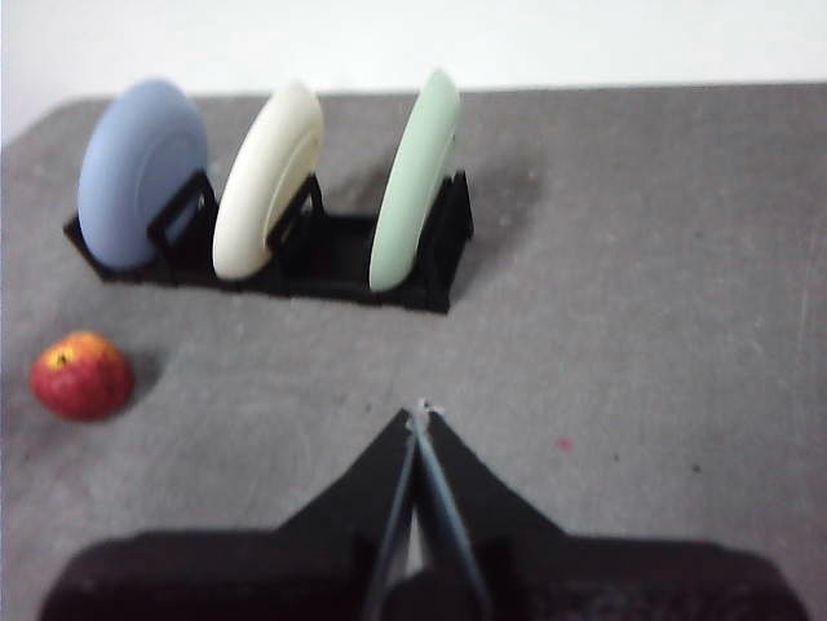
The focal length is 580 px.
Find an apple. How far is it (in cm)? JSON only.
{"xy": [82, 378], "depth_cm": 47.8}
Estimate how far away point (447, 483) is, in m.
0.095
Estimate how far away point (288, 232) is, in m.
0.593
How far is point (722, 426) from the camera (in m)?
0.420
